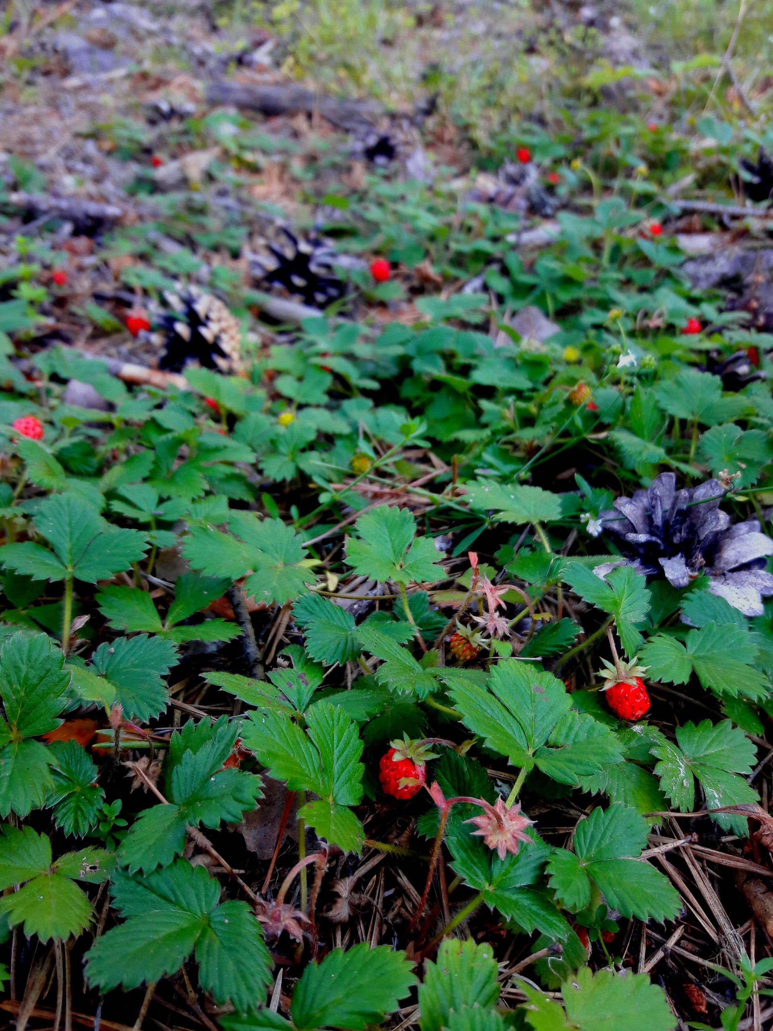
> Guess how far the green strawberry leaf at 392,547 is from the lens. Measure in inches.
approximately 8.1 in
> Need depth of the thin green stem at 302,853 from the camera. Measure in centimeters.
approximately 16.0 cm
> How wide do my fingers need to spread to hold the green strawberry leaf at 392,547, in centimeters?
approximately 2.8 cm
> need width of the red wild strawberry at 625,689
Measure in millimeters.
approximately 11 mm
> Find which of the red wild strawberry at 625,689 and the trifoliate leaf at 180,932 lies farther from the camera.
the red wild strawberry
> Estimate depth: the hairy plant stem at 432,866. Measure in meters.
approximately 0.152 m
